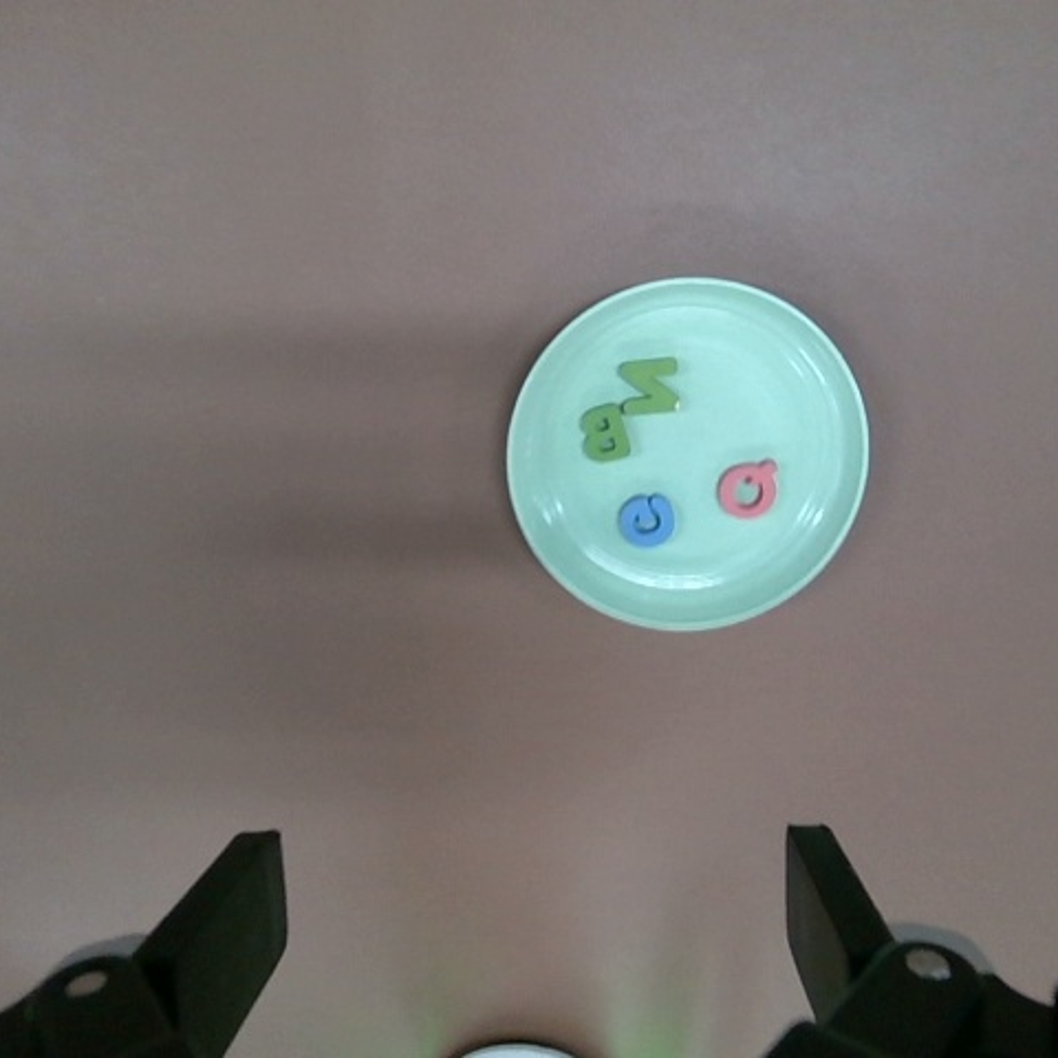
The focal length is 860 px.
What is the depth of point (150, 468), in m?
0.50
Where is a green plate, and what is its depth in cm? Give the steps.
Pixel: (691, 441)
Opposite edges: (508, 454), (867, 454)
Apparent size = 867 - 508 = 359 px
Physical size ≈ 19.5 cm
Depth = focal length × physical size / apparent size = 860 × 19.5 / 359 = 46.7 cm
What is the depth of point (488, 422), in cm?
48.4
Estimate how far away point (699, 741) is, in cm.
54.6
